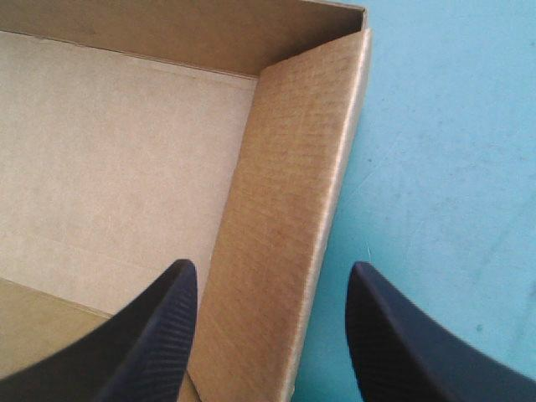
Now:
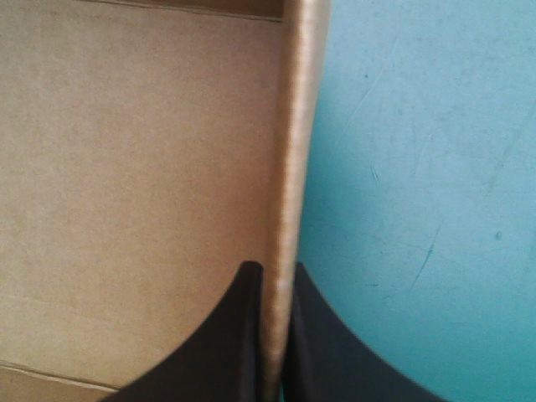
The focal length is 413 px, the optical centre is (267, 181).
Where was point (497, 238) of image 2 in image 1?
[477, 330]
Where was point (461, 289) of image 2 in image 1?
hidden
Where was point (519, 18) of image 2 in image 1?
[512, 130]
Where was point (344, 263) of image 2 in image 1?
[329, 330]
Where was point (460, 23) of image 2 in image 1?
[458, 127]
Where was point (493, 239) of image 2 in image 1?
[475, 331]
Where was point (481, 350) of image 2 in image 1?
out of view
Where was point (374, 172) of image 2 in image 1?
[368, 248]
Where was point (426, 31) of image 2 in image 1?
[427, 130]
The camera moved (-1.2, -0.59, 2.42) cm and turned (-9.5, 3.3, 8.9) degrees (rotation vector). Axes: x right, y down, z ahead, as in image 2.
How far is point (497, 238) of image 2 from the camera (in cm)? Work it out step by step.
In image 1: (477, 330)
Lens distortion: small
Corrected for the turn = (477, 330) rotated by (9.5, -3.3, -8.9) degrees = (455, 224)
Shift in x = 455 - 497 = -42 px
Pixels from centre = 455 - 267 = 188 px
Depth = (focal length * move right - pixels from centre * move ahead) / shift = (413 * (-1.2) - 188 * 2.42) / (-42) = (-495.6 - 454.96) / (-42) = -950.56 / (-42) = 22.6 cm
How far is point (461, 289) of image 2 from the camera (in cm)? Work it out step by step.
In image 1: hidden, so can't triangulate
Depth: about 23.7 cm
